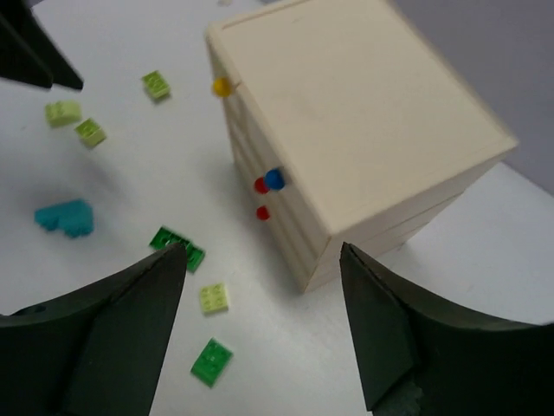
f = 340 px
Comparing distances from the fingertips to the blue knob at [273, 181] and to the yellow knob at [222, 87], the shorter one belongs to the blue knob.
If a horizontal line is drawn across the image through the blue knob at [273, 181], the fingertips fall below it.
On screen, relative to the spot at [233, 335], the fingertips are higher.
